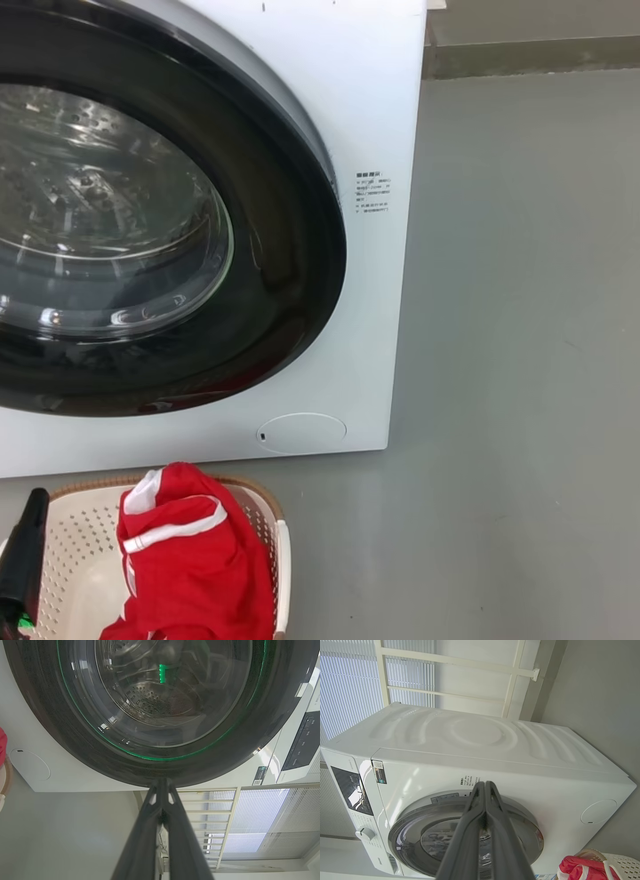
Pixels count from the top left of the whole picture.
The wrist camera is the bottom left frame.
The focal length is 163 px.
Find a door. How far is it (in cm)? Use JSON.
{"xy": [162, 766], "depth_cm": 36.9}
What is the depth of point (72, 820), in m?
0.72
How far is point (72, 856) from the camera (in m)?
0.70
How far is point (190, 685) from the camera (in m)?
0.33
